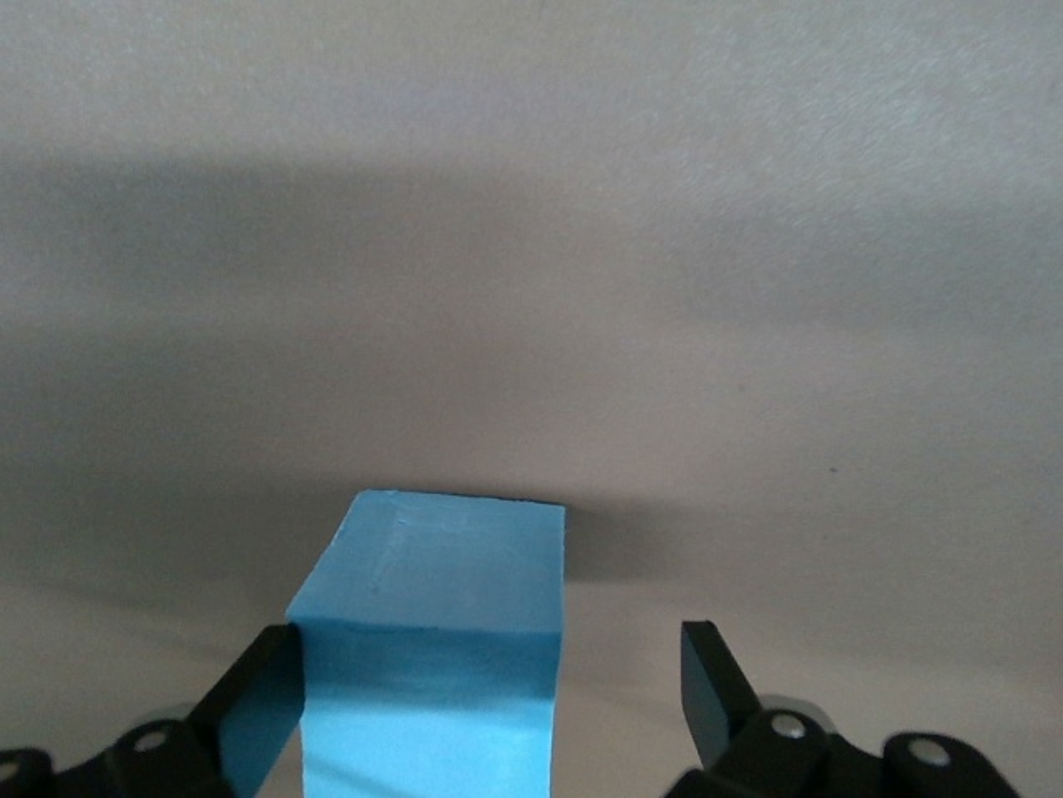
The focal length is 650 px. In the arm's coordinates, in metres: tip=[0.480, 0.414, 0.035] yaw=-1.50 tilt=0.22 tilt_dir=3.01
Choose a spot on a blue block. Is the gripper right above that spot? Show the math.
Blue block: at (437, 634)
Spot straight below the gripper: (493, 635)
Gap right in the image ≈ -0.010 m
Gap up in the image ≈ 0.016 m
Image right, in the arm's axes = (cos(yaw), sin(yaw)) = (cos(-1.50), sin(-1.50)) = (0.071, -0.997)
Image up, in the arm's axes = (-sin(yaw), cos(yaw)) = (0.997, 0.071)
Move = gap right × image right + gap up × image up = -0.010 × (0.071, -0.997) + 0.016 × (0.997, 0.071) = (0.015, 0.011) m
New position = tip + move = (0.480, 0.414) + (0.015, 0.011) = (0.495, 0.425) m
Distance to move = √(0.015² + 0.011²) = 0.019 m
Lined up (within 0.02 m)? 0.019 < 0.02, so yes
